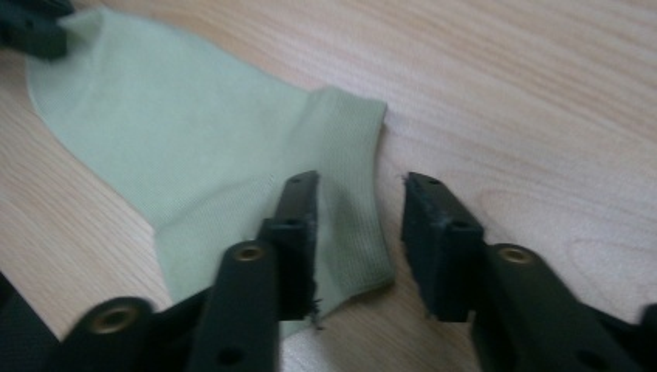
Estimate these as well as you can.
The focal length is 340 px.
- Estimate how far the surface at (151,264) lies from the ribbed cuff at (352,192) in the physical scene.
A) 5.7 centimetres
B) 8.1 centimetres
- B
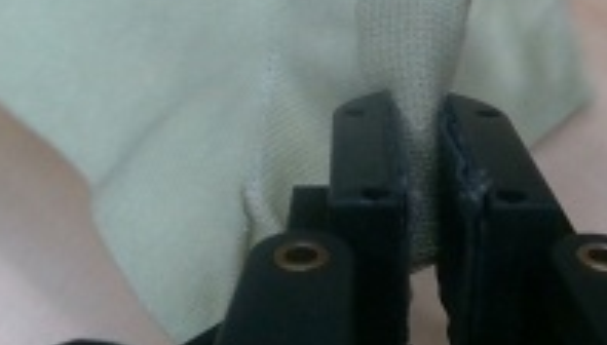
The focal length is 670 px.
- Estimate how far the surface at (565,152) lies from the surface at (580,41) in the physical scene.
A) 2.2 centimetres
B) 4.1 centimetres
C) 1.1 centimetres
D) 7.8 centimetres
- B
